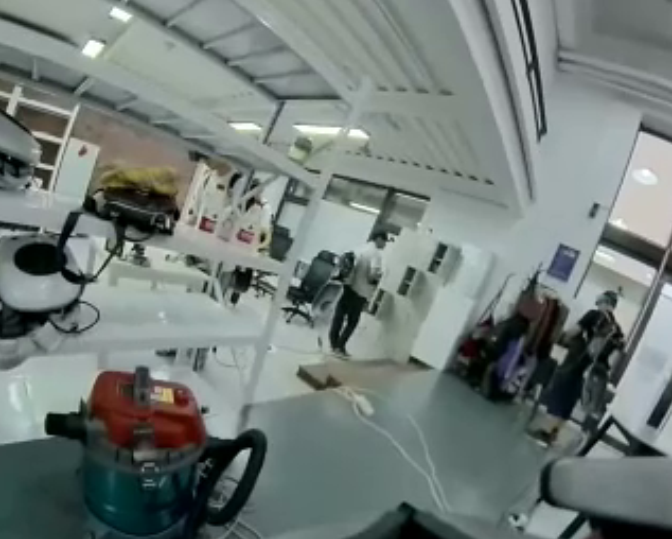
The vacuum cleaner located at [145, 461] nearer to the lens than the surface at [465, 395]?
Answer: Yes
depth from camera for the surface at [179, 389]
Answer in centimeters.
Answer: 77.7 centimeters
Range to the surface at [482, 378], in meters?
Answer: 3.405 meters
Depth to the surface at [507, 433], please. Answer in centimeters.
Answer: 232.2 centimeters
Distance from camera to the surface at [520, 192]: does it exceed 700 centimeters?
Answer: No
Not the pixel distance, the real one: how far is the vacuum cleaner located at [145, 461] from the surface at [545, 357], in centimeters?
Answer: 396.9 centimeters
